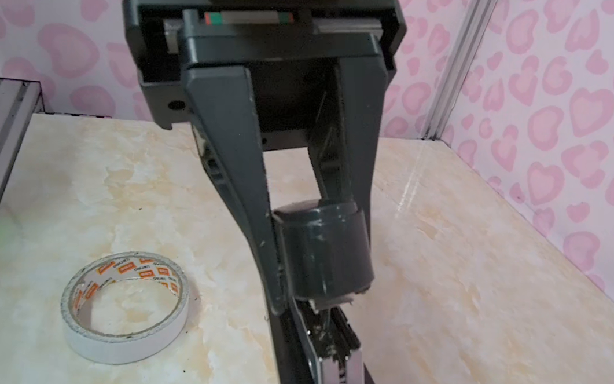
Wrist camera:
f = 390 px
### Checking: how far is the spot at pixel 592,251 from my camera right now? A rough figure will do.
22 in

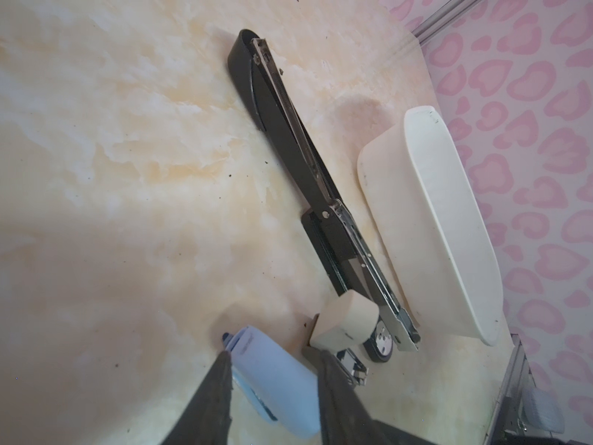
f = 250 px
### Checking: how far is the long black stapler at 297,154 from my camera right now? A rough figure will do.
8 in

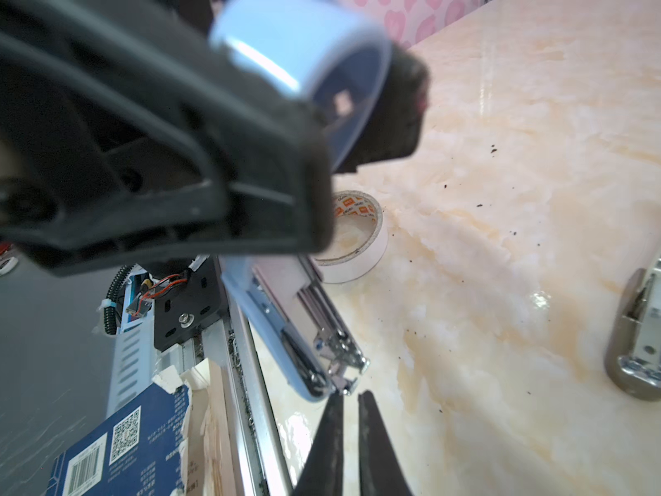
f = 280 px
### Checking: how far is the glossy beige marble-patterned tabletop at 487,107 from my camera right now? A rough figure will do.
13 in

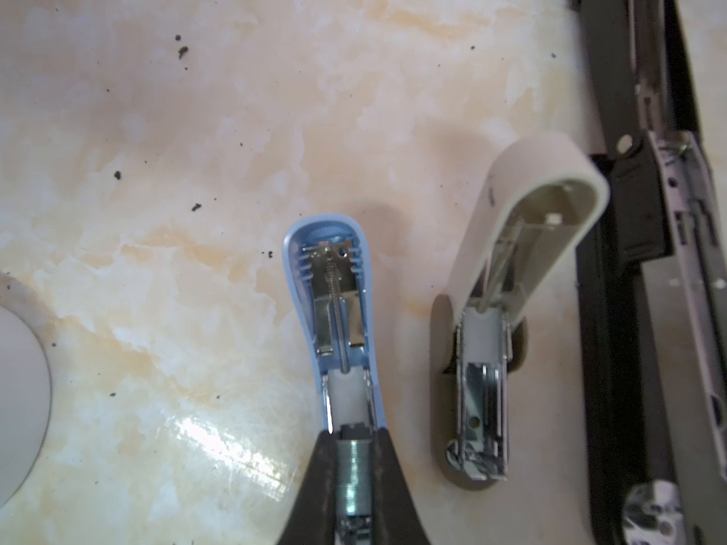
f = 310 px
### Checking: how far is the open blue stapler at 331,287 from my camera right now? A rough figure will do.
4 in

